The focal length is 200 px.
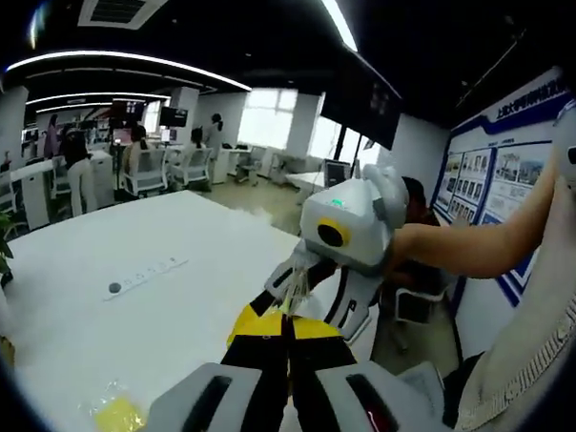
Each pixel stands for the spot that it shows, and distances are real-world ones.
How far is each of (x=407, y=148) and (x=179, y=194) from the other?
14.575 feet

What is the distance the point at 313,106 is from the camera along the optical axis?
15.343 feet

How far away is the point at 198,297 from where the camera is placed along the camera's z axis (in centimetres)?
44.6

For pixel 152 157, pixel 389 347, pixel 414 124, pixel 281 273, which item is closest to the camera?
pixel 281 273

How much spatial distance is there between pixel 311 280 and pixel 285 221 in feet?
9.70

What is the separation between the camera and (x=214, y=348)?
0.32m

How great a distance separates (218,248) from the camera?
2.216 ft

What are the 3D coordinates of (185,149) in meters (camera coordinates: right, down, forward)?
(-1.499, -0.986, 2.580)

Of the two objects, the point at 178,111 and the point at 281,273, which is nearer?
the point at 281,273

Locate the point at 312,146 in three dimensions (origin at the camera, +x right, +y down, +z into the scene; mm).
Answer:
(623, -1784, 4947)

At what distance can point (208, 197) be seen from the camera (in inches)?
135.15

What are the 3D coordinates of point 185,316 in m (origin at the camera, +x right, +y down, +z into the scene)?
(-0.235, 0.228, 0.378)

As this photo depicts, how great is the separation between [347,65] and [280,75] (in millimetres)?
4154

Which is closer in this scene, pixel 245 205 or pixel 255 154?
pixel 245 205

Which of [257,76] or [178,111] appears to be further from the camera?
[257,76]

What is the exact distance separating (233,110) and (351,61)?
19.118 ft

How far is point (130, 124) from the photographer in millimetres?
2307

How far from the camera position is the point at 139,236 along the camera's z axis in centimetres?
59.9

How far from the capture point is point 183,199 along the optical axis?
1.03 m

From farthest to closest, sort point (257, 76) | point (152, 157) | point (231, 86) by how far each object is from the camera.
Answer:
point (231, 86), point (257, 76), point (152, 157)

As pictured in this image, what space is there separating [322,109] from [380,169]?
0.64 metres

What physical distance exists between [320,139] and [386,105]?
165.17 inches

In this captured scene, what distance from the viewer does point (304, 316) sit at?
0.47 m
